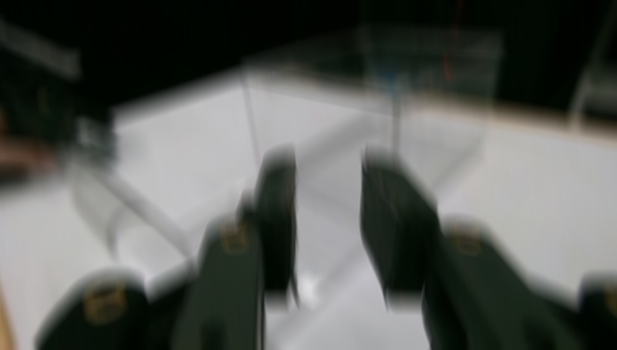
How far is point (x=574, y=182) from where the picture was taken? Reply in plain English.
30.4 centimeters, roughly.
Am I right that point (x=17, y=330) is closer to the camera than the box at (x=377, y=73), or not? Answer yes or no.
Yes
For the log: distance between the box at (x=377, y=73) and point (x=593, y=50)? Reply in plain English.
134.0 centimeters or so.
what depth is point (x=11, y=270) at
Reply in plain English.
It's about 26.2 centimeters away.
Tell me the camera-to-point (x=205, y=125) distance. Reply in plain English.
Roughly 49.3 centimeters.
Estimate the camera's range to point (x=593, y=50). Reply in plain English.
Somewhere near 123.5 centimeters.
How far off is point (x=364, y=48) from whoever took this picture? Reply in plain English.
Roughly 37.6 centimeters from the viewpoint.
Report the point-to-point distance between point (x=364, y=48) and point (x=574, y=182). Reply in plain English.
About 24.2 centimeters, straight-line.
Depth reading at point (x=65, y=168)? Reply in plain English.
40.9 centimeters.
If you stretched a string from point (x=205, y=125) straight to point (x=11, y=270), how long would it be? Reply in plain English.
~28.8 centimeters
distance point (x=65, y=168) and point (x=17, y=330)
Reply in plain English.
It comes to 25.1 centimeters.
